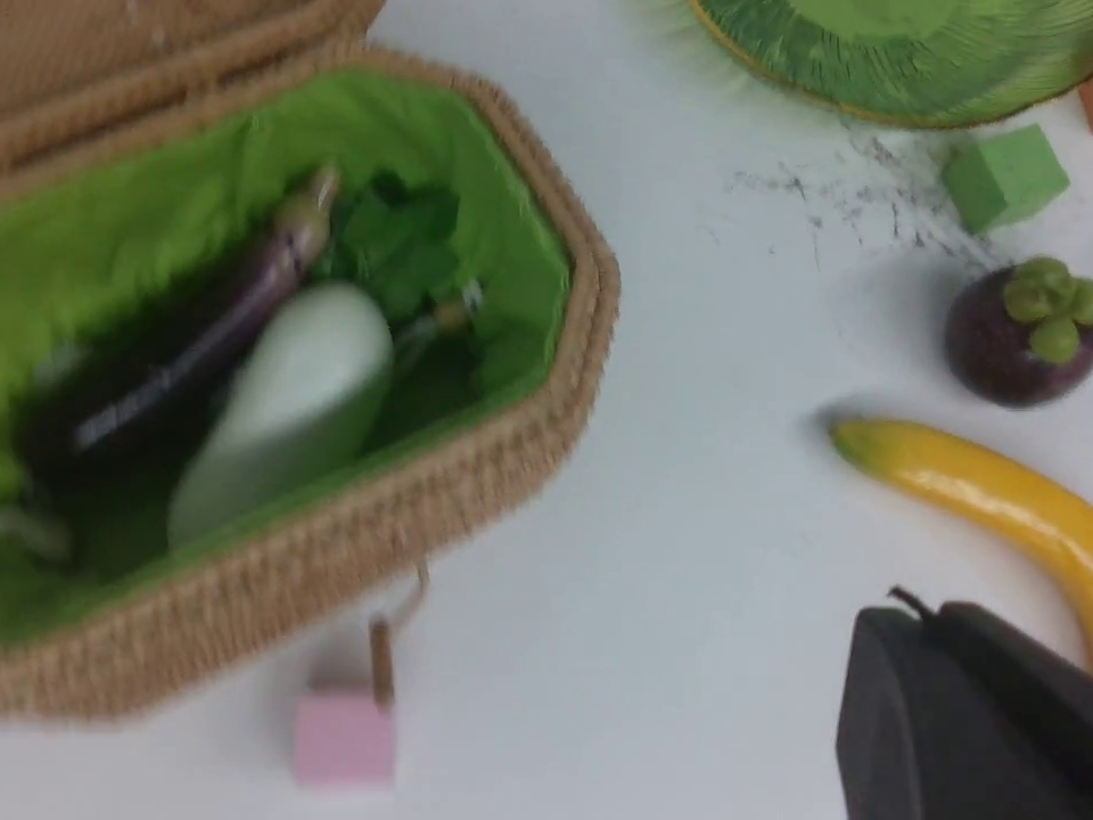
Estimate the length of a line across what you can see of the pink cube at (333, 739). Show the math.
Physical span ~ 3.6 cm
Edge pixels: (295, 739), (394, 739)
Apparent span = 394 - 295 = 99 px
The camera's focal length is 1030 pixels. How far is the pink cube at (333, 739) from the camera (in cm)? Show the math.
Distance from the camera = focal length * physical span / apparent span = 1030 * 3.6 / 99 = 37.5 cm
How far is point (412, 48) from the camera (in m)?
0.51
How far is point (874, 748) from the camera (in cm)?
10.4
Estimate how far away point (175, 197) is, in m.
0.39
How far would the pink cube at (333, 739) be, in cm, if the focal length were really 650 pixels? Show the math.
Distance from the camera = focal length * physical span / apparent span = 650 * 3.6 / 99 = 23.6 cm
